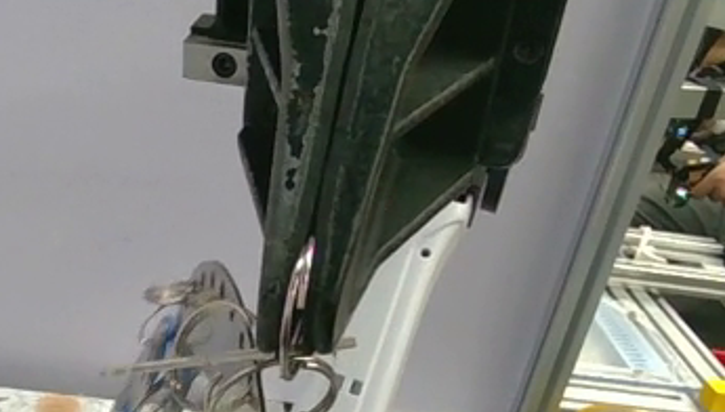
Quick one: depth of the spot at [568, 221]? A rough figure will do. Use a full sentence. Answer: Relative to the camera, the spot at [568, 221] sits at a depth of 786 millimeters.
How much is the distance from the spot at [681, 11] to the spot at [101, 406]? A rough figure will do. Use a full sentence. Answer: The real-world distance between the spot at [681, 11] and the spot at [101, 406] is approximately 553 millimeters.
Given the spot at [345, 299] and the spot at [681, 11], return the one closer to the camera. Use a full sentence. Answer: In the comparison between the spot at [345, 299] and the spot at [681, 11], the closer to the camera is the spot at [345, 299].
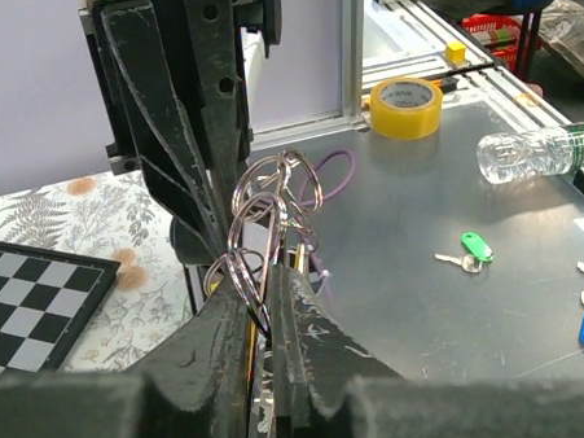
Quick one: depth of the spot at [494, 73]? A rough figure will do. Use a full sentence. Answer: Relative to the camera, the spot at [494, 73] sits at a depth of 960 millimeters.
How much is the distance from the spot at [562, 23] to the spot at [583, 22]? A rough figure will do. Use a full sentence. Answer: The real-world distance between the spot at [562, 23] and the spot at [583, 22] is approximately 89 millimeters.
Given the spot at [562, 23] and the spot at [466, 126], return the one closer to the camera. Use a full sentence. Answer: In the comparison between the spot at [562, 23] and the spot at [466, 126], the closer to the camera is the spot at [466, 126].
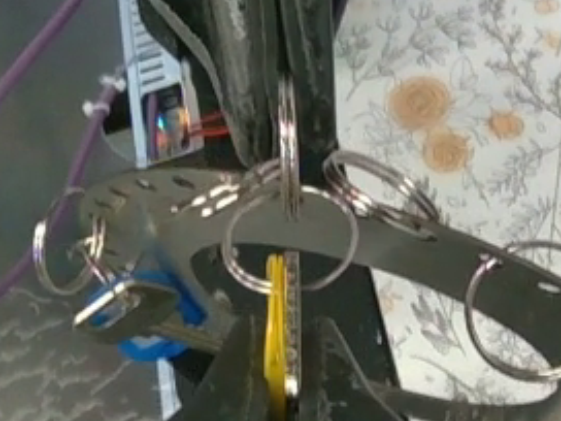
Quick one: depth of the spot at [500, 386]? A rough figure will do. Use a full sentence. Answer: Relative to the camera, the spot at [500, 386] sits at a depth of 465 millimeters.
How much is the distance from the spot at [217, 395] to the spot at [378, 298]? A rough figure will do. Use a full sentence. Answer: The real-world distance between the spot at [217, 395] and the spot at [378, 298] is approximately 406 millimeters.
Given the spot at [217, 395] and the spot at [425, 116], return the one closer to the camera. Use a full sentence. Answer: In the comparison between the spot at [217, 395] and the spot at [425, 116], the closer to the camera is the spot at [217, 395].
